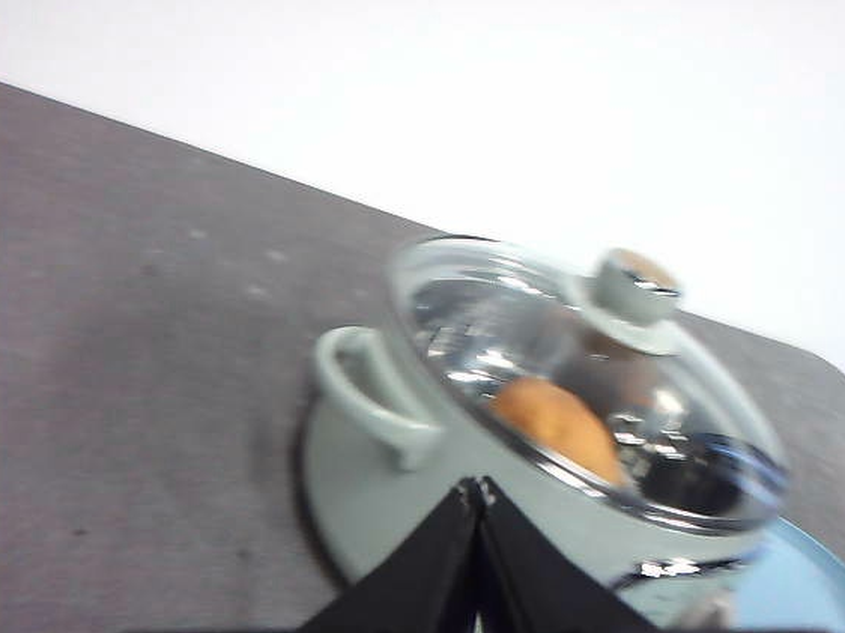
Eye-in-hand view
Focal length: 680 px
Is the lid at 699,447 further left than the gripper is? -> No
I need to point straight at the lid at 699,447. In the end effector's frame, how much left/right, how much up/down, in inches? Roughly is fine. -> 5 in to the right and 5 in down
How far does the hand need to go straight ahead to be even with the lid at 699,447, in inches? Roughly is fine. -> 10 in
